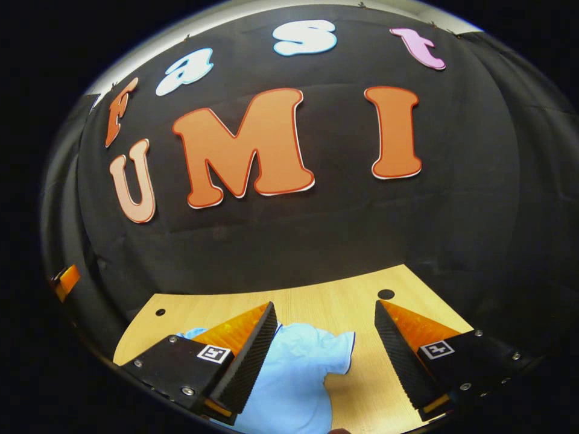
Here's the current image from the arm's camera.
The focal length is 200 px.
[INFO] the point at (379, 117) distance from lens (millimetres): 404
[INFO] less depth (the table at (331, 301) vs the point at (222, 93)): point at (222, 93)
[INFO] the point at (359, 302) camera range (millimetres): 466
